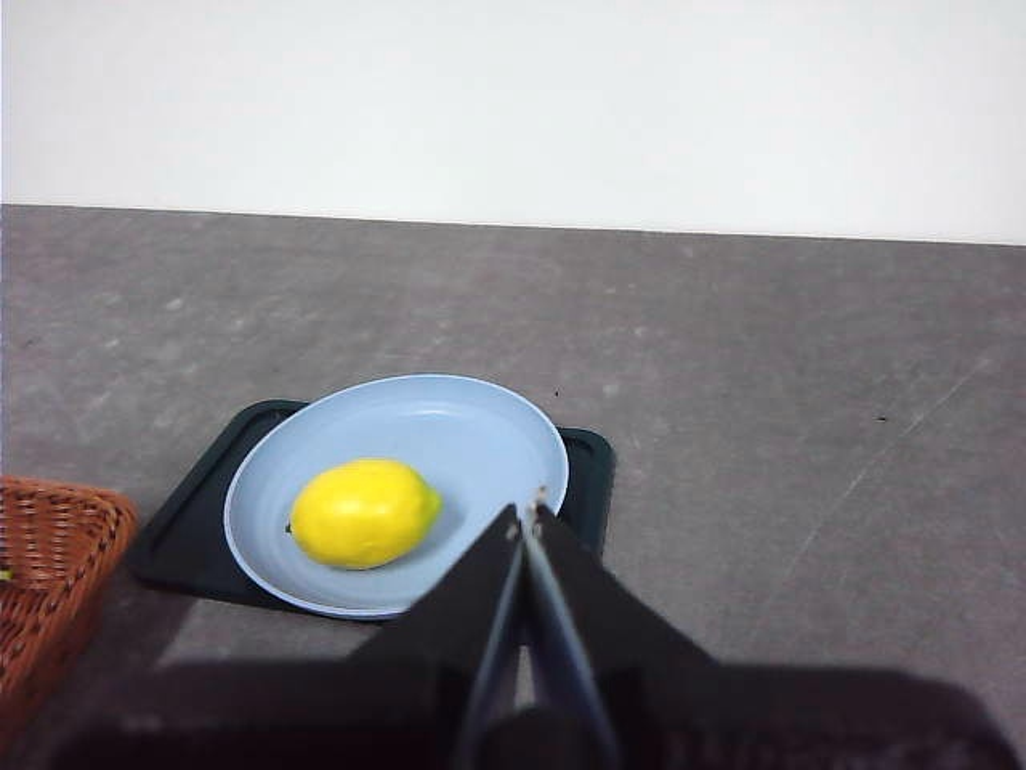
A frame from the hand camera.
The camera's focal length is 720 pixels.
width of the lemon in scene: 0.07 meters
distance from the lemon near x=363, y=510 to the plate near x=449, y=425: 0.13 meters
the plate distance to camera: 0.50 meters
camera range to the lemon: 0.38 meters
